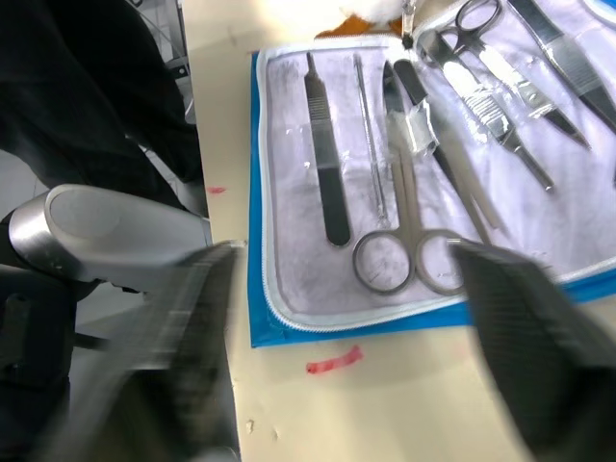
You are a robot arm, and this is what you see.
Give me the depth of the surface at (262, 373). 13.2 centimetres
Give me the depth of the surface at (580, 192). 14.9 centimetres
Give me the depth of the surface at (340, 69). 21.0 centimetres
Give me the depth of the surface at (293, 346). 13.6 centimetres
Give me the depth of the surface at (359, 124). 18.6 centimetres
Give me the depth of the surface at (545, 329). 6.4 centimetres
